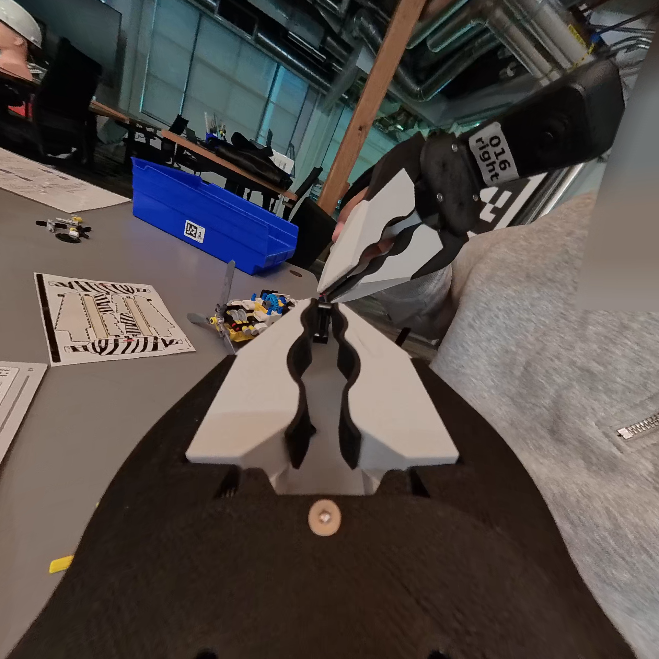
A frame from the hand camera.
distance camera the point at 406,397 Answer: Roughly 8.0 cm.
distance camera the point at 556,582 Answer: Roughly 4.6 cm.
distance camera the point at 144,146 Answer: Roughly 366.9 cm.
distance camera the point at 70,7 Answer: Roughly 387.8 cm.
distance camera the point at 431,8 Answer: Roughly 219.8 cm.
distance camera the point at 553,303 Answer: Roughly 25.9 cm.
